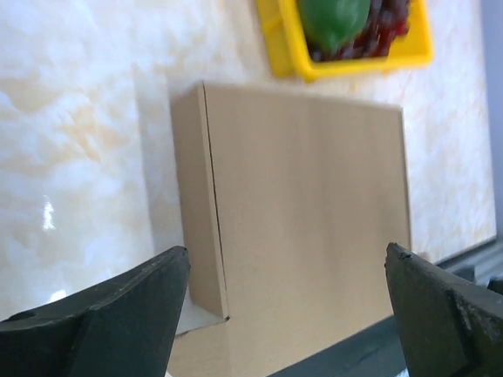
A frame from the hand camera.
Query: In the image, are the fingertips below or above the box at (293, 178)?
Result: below
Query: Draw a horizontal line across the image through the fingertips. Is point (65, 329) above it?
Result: no
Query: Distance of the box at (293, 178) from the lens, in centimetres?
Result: 30.3cm
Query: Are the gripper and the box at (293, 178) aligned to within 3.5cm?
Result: no
